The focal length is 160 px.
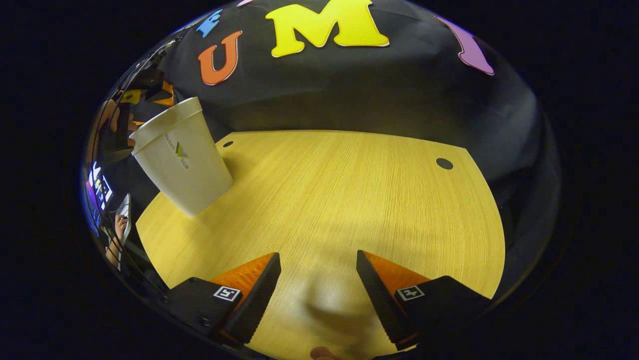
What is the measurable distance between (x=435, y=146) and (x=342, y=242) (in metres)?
0.448

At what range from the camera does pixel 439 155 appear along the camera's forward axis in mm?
366

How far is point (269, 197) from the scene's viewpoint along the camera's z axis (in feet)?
1.104

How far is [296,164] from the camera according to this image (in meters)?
0.417

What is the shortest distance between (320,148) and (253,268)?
412 mm

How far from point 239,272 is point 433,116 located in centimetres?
56.2

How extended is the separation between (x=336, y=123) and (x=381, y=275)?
0.517m

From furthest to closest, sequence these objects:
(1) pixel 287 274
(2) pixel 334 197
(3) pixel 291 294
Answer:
(2) pixel 334 197, (1) pixel 287 274, (3) pixel 291 294

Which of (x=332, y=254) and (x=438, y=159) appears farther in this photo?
(x=438, y=159)

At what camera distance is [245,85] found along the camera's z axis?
441 millimetres

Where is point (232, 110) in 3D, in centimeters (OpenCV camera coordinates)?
(-39.8, -37.7, 56.3)

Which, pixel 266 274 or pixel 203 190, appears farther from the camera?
pixel 203 190

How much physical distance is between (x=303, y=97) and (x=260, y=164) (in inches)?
11.14

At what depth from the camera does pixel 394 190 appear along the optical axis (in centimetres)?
30.0

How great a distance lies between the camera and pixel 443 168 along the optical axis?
1.067 ft

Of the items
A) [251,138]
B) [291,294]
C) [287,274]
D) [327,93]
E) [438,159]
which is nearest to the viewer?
[291,294]

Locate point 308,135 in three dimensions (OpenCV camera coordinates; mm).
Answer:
(-44, -197, 540)

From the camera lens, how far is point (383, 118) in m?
0.427

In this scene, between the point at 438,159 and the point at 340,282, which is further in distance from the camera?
the point at 438,159

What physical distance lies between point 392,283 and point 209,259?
321 mm

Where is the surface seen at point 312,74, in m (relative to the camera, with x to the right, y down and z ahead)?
(-0.025, -0.371, 0.366)

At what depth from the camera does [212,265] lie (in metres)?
0.215

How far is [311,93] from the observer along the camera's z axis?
0.425 m
